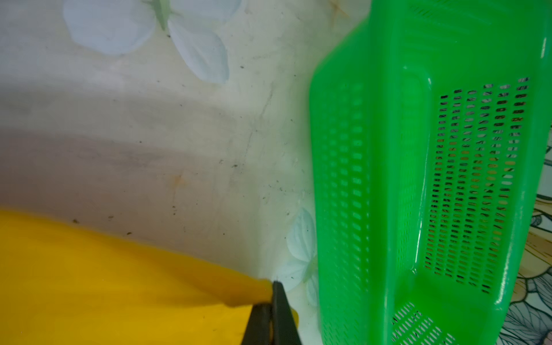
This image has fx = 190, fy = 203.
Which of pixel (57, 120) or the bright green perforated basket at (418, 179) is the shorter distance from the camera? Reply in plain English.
Between pixel (57, 120) and the bright green perforated basket at (418, 179), the lens is nearest to pixel (57, 120).
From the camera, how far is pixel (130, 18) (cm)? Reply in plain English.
In camera coordinates, pixel (130, 18) has a depth of 11.2 cm.
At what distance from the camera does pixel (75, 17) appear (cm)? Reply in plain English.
Measured from the camera, pixel (75, 17) is 10.2 cm away.
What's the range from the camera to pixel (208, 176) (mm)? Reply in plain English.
From the viewpoint of this photo, pixel (208, 176) is 146 mm away.
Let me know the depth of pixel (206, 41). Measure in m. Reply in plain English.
From the viewpoint of this photo, pixel (206, 41) is 0.132 m away.
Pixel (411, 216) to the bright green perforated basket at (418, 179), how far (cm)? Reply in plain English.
The distance from pixel (411, 216) to the bright green perforated basket at (418, 179) is 5.1 cm.
